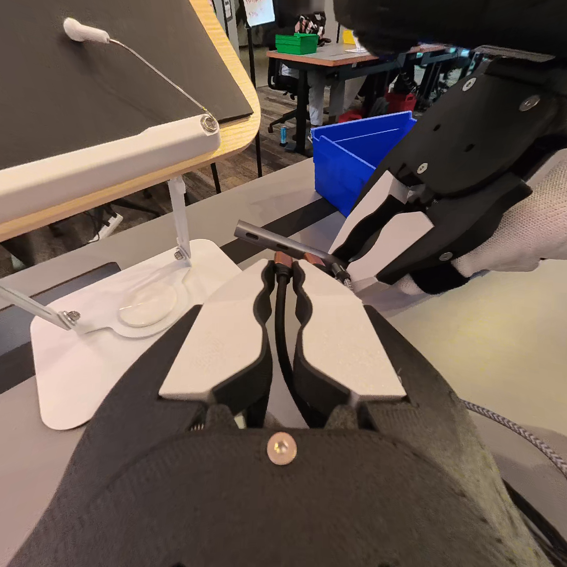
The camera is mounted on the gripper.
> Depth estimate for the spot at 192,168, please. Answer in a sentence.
The spot at 192,168 sits about 18.4 cm away.
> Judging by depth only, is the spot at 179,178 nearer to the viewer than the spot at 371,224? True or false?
false
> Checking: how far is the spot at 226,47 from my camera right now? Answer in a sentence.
It's about 20.5 cm away.
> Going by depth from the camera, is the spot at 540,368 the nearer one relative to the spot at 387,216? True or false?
false
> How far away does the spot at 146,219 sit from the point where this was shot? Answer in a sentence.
I'd estimate 166.3 cm.
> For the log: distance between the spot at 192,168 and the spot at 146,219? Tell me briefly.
Around 176.3 cm, point to point.
